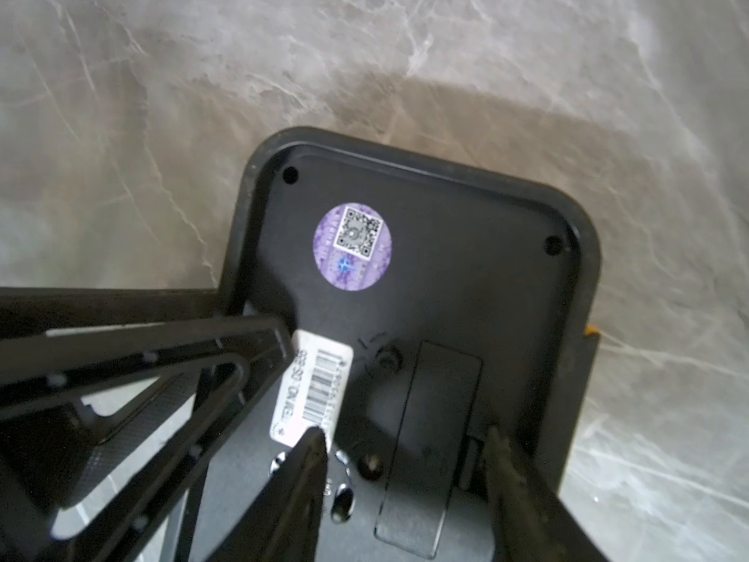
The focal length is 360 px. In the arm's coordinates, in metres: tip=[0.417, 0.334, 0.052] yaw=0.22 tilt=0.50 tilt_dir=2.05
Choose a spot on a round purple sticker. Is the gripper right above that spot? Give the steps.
Round purple sticker: pixel (352, 241)
Where the gripper would land: (408, 442)
Error right in the image ≈ -0.017 m
Error up in the image ≈ 0.052 m
Image right, in the arm's axes = (cos(yaw), sin(yaw)) = (cos(0.22), sin(0.22)) = (0.976, 0.218)
Image up, in the arm's axes = (-sin(yaw), cos(yaw)) = (-0.218, 0.976)
Move = error right · image right + error up · image up = -0.017 · (0.976, 0.218) + 0.052 · (-0.218, 0.976) = (-0.028, 0.047) m
New position = tip + move = (0.417, 0.334) + (-0.028, 0.047) = (0.389, 0.381) m
Distance to move = √((-0.028)² + 0.047²) = 0.055 m
Lined up (within 0.02 m)? 0.055 ≥ 0.02, so no
